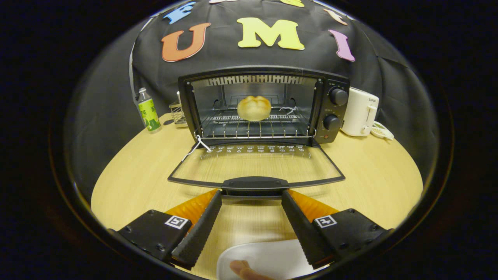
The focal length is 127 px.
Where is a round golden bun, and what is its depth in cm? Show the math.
Location: (253, 107)
Endpoints: (236, 108), (271, 108)
Apparent span = 271 − 236 = 35 px
Actual span ≈ 6.8 cm
Distance from the camera = focal length × actual span ÷ apparent span = 127 × 6.8 ÷ 35 = 24.7 cm
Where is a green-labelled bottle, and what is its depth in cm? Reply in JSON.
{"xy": [147, 110], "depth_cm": 32.1}
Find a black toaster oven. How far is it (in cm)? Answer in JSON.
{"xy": [331, 109], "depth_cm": 20.6}
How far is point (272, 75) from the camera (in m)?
0.185
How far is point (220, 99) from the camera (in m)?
0.386
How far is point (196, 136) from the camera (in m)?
0.246
